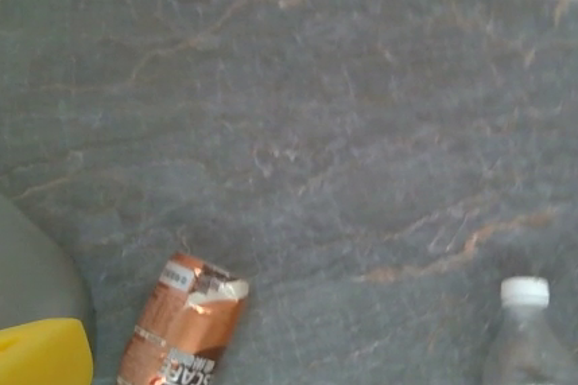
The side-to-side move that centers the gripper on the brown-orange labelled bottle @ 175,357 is 10.5 cm left.
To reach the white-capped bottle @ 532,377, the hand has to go right.
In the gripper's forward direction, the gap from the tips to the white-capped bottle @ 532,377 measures 16.4 cm.
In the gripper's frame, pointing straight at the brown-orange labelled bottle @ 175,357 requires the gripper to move down.
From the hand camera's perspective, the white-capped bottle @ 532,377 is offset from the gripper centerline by 19.7 cm down.
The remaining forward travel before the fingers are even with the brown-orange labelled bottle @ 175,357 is 16.2 cm.
